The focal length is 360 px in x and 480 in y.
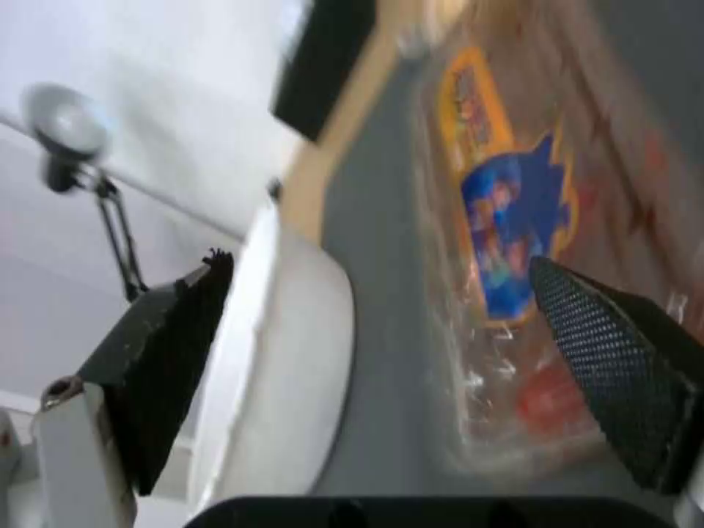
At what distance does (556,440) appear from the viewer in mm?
149

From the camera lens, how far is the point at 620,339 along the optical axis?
82 millimetres

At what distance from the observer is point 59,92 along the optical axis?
2.158 feet

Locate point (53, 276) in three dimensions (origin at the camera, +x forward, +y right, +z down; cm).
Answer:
(106.8, -90.8, 3.2)

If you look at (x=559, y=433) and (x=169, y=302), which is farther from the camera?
(x=559, y=433)

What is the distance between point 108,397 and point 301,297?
0.696 feet

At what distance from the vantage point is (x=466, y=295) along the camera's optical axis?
0.703ft

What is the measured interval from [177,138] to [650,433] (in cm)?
90.6

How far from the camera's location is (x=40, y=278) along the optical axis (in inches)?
41.34

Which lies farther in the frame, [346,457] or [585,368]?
[346,457]

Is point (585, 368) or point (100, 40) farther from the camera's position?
point (100, 40)

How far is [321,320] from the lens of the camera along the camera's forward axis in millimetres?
289

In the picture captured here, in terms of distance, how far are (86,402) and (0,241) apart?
1.334 meters

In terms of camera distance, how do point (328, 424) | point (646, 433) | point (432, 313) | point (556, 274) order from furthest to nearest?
point (328, 424) > point (432, 313) > point (556, 274) > point (646, 433)

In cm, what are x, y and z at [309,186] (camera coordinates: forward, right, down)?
(61.5, -7.8, -9.7)

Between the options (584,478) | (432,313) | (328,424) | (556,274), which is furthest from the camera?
(328,424)

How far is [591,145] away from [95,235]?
116.5 centimetres

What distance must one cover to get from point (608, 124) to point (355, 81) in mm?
409

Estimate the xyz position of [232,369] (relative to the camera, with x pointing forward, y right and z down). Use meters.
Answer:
(0.436, -0.149, 0.099)

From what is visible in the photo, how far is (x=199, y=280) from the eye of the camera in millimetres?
101

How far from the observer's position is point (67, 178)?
65.1cm

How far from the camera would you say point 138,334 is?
0.264ft

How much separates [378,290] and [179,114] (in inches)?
26.36
